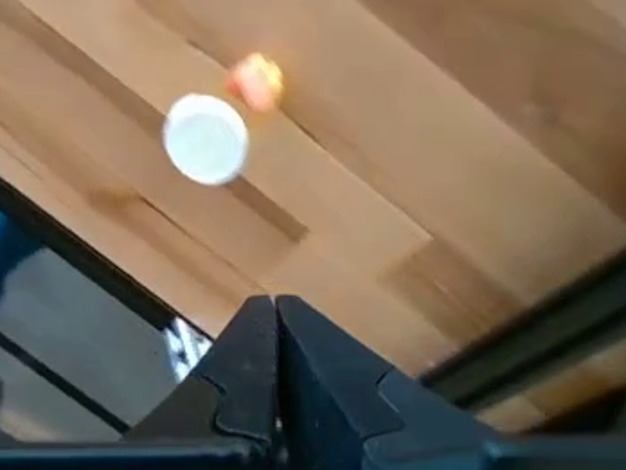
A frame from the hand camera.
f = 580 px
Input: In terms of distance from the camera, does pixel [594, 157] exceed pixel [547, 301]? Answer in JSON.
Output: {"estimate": false}
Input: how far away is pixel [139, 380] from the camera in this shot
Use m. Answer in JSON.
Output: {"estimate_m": 1.463}
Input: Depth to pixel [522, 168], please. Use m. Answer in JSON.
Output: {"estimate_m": 0.231}
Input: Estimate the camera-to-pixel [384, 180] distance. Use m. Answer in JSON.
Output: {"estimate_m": 0.245}
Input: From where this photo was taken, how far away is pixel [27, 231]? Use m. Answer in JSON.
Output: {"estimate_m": 0.301}
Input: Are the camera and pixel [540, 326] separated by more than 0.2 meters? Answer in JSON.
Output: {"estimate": true}
